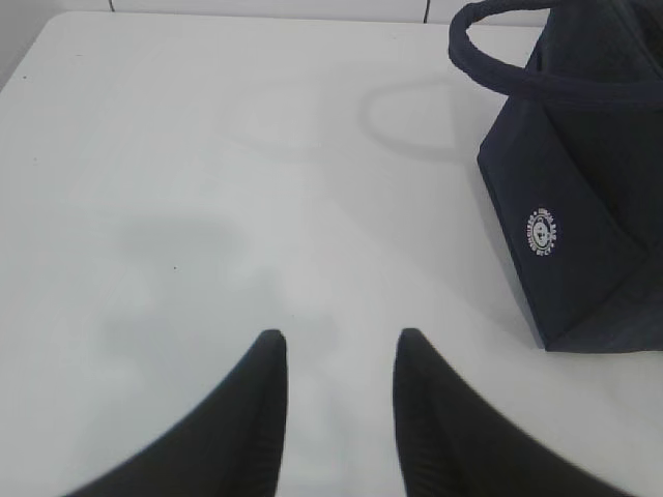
Question: How far back from the lens is pixel (610, 232)?
Answer: About 22.4 cm

Question: What distance is the lunch bag located at (580, 186) from the camera at?
Answer: About 24.3 cm

Question: is pixel (160, 307) closer than 70 cm to the camera
Answer yes or no.
Answer: Yes

Question: depth check: pixel (155, 31) beyond pixel (151, 258)? Answer yes or no.
Answer: Yes

Question: What is the distance between the camera and pixel (288, 350)?
Answer: About 28.5 cm

Question: What is the distance between the lunch bag located at (580, 186) and pixel (237, 53), measured point to point?
Answer: About 33.6 cm

Question: Work out how far pixel (237, 53) is from the camera's viewpoint.
Answer: About 46.9 cm

Question: What distance is pixel (506, 130) from the camera at?
Answer: About 32.5 cm

